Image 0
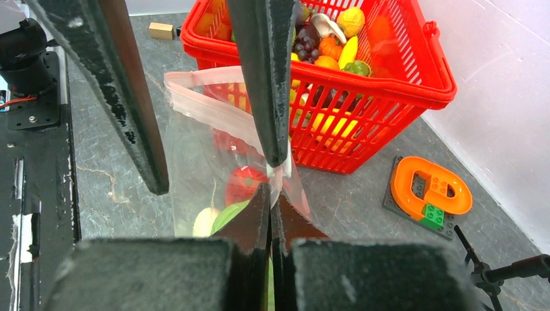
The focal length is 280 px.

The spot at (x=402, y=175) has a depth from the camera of 20 inches.
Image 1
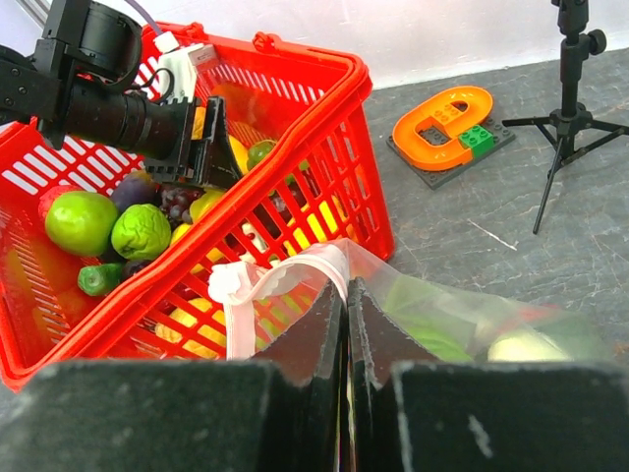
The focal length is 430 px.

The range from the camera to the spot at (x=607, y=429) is 1 inch.
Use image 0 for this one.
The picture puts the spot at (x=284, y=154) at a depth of 4 inches.
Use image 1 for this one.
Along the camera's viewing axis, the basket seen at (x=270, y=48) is 16 inches out.
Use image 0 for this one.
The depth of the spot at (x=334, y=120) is 15 inches.
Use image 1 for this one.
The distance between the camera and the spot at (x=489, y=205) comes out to 19 inches.
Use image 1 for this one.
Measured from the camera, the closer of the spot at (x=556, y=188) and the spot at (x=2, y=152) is the spot at (x=556, y=188).
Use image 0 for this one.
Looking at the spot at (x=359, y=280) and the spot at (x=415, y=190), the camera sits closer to the spot at (x=359, y=280).
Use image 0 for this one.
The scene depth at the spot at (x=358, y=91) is 12 inches.
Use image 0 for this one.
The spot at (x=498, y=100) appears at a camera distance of 21 inches.
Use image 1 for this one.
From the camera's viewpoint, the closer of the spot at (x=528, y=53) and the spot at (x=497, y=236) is the spot at (x=497, y=236).
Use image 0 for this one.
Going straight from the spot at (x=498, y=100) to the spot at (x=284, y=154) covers 24 inches.
